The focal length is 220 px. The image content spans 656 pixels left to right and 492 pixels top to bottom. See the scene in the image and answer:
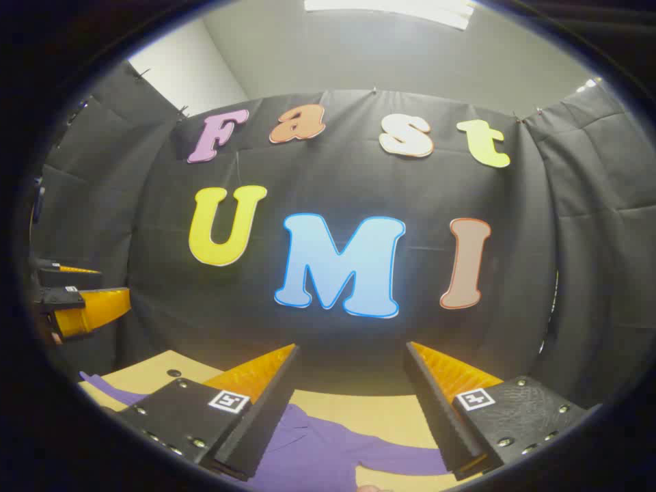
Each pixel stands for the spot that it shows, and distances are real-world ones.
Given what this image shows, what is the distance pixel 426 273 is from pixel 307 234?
1.232ft

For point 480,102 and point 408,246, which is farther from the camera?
point 480,102

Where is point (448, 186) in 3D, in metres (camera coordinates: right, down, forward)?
(0.391, -0.226, 0.624)

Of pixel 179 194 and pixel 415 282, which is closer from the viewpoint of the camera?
pixel 415 282

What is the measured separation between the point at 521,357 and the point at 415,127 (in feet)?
3.653

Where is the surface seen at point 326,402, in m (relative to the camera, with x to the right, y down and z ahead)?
(-0.022, 0.534, 0.511)

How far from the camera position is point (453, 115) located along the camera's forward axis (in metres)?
0.699

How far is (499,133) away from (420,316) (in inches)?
36.87

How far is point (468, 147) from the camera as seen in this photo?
2.119 ft

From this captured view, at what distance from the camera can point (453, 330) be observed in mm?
567

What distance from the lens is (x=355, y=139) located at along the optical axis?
2.400 ft

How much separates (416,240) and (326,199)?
1.031 feet

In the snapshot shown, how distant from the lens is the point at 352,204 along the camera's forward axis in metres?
0.663

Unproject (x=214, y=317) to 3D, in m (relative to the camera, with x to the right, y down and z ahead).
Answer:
(-0.403, 0.276, 0.663)

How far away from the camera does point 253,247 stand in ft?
2.242

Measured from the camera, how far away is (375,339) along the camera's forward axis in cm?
58.9

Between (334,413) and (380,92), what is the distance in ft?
4.730

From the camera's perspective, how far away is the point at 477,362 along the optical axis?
0.534 meters

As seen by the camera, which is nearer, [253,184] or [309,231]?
[309,231]

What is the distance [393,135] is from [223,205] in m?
0.691

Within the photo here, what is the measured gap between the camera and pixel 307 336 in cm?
61.7
